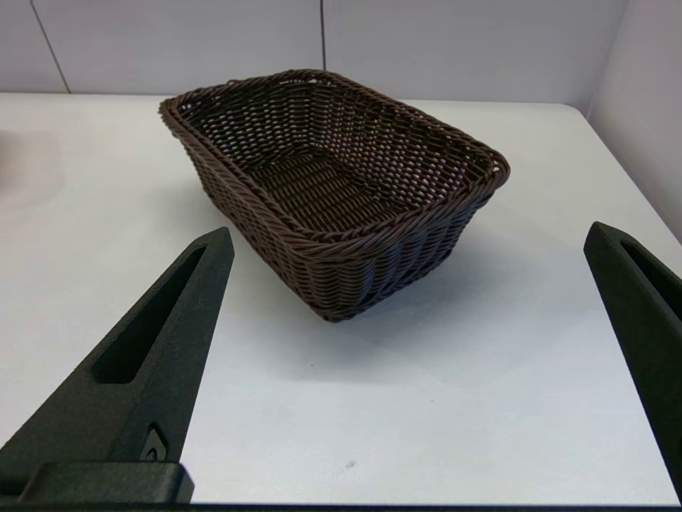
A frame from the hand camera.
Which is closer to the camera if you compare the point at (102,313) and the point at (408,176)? point at (102,313)
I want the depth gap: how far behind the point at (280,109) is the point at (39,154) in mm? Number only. 82
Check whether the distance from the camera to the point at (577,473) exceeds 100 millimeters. Yes
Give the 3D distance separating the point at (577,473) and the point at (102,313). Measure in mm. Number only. 343
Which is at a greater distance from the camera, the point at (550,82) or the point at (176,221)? point at (550,82)
